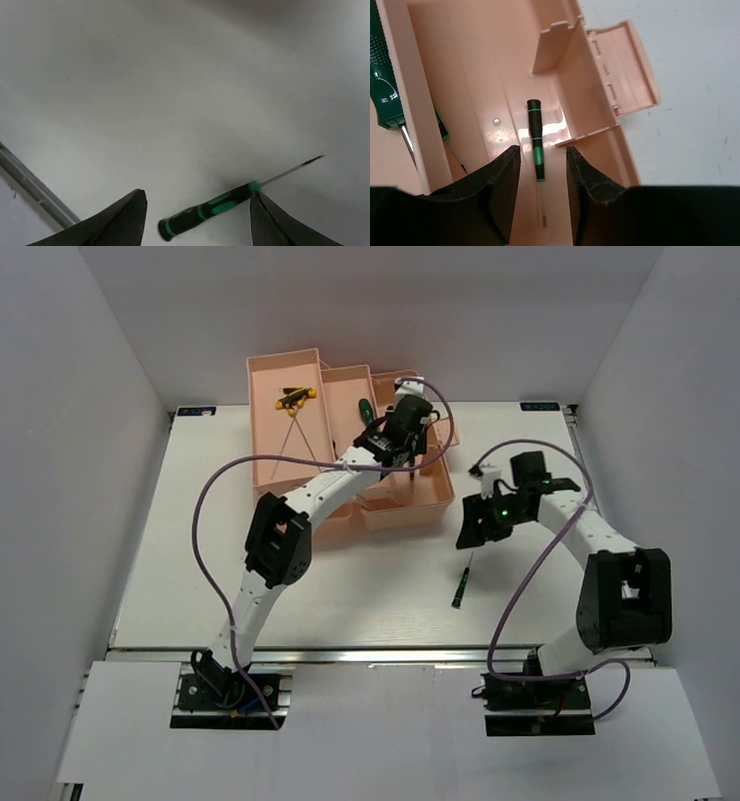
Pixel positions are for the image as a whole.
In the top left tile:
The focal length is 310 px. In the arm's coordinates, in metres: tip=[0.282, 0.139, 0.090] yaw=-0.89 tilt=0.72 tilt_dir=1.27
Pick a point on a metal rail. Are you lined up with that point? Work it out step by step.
Metal rail: pixel (30, 190)
Where the gripper would land if it went straight down: (251, 155)
Error right in the image ≈ -0.272 m
Error up in the image ≈ -0.081 m
Image right, in the arm's axes = (cos(yaw), sin(yaw)) = (cos(-0.89), sin(-0.89)) = (0.629, -0.777)
Image up, in the arm's axes = (-sin(yaw), cos(yaw)) = (0.777, 0.629)
Move = error right × image right + error up × image up = -0.272 × (0.629, -0.777) + (-0.081) × (0.777, 0.629) = (-0.234, 0.160) m
Goal = tip + move = (0.282, 0.139) + (-0.234, 0.160) = (0.048, 0.299) m
Distance to move = √((-0.234)² + 0.160²) = 0.283 m
Lined up (within 0.02 m)? 0.283 ≥ 0.02, so no
